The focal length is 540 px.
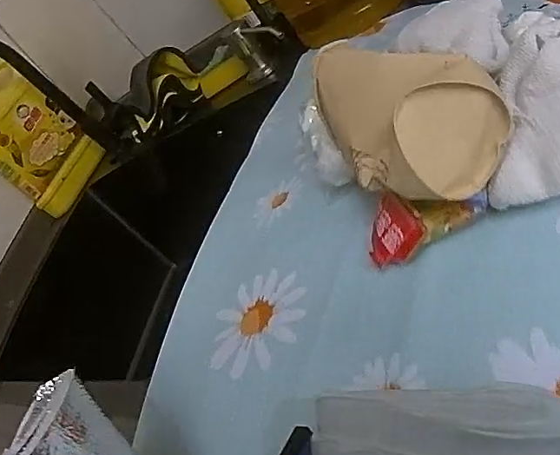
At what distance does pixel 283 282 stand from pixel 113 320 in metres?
0.509

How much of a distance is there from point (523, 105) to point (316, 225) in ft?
0.449

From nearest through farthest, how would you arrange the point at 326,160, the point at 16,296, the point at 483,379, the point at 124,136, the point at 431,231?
the point at 483,379 → the point at 431,231 → the point at 326,160 → the point at 16,296 → the point at 124,136

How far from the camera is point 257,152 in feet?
1.327

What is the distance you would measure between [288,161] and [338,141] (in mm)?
130

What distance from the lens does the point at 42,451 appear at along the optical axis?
0.492 ft

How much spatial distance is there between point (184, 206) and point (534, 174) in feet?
1.789

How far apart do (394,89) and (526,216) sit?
0.077 meters

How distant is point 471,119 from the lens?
0.193 meters

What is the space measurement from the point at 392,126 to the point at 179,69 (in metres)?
0.476

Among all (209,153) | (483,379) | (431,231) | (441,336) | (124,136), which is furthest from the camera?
(124,136)

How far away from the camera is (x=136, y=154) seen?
25.75 inches

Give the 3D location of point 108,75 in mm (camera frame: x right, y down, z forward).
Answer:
(-271, -231, 762)

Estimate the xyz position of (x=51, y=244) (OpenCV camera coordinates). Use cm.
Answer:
(-32.1, 1.2, 69.6)

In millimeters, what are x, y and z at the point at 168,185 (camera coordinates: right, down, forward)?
(-144, -55, 668)

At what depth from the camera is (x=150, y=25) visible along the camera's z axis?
0.672m

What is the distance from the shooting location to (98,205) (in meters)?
0.743

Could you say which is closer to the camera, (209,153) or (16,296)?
(209,153)

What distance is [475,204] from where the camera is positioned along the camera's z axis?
0.209m

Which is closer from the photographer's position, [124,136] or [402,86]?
[402,86]

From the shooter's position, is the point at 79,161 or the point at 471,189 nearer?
the point at 471,189

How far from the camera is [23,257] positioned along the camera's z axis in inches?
27.42

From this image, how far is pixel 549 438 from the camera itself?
3.02 inches
